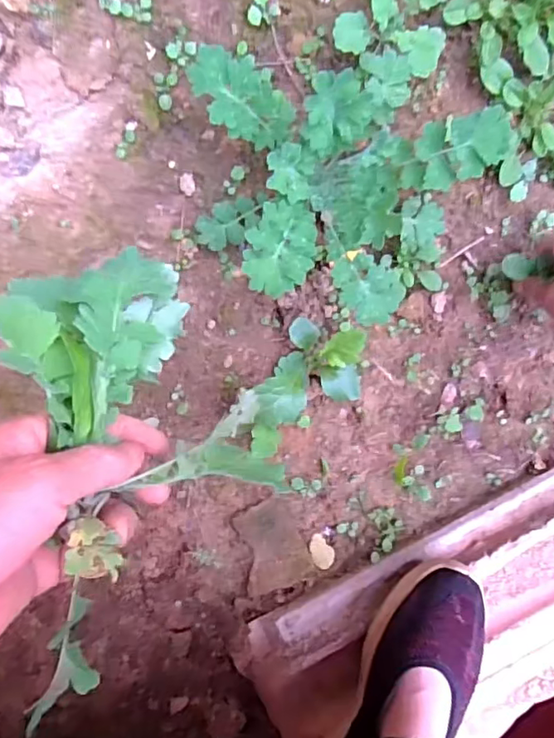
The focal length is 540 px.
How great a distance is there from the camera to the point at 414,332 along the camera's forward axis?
0.476 metres

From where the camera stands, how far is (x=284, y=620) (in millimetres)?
450

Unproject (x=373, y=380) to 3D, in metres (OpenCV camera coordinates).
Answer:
(0.085, 0.010, 0.475)

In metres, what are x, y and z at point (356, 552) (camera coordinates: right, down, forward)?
(0.070, 0.163, 0.476)

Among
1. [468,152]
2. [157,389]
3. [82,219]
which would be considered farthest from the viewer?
[157,389]

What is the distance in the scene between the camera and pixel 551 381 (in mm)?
499

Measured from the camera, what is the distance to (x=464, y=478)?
0.489m

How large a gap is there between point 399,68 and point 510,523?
0.379 meters

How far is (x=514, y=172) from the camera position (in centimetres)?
43.4

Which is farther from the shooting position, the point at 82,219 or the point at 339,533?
the point at 339,533

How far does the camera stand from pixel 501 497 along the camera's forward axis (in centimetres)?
47.8

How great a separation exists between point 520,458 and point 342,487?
0.170 m

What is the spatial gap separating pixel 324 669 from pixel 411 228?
1.205ft

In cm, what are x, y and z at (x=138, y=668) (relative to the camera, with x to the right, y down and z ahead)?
(-11.9, 25.9, 46.4)

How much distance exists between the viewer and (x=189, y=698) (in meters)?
0.468

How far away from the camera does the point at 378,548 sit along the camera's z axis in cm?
47.2

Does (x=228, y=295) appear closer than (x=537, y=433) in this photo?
Yes

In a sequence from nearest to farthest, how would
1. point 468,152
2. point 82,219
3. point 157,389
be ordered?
point 468,152 → point 82,219 → point 157,389

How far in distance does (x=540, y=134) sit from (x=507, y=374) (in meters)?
0.200

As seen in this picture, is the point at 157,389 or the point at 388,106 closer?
the point at 388,106

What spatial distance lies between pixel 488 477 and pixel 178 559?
0.286 m

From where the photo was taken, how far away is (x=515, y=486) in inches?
19.23

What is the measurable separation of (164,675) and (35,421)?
340 millimetres
